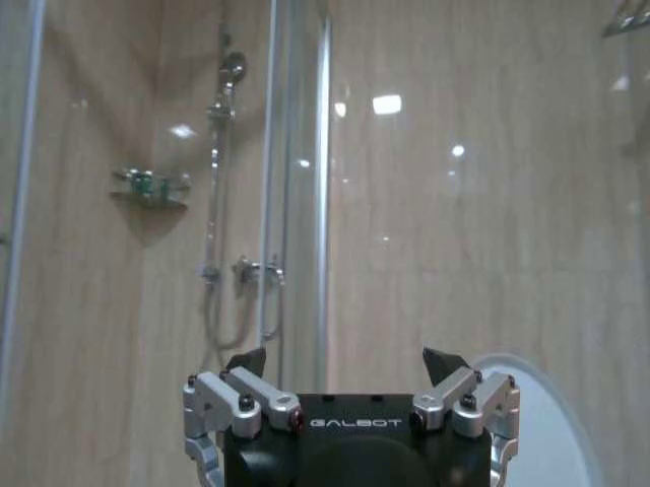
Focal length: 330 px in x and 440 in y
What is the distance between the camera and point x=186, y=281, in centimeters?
144.8 centimeters
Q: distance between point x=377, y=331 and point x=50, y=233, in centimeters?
116.4 centimeters
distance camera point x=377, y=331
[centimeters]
124.9 centimeters
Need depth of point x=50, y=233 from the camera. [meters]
1.107 meters
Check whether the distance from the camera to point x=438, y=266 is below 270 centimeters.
Yes
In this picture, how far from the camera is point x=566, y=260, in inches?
44.6 inches
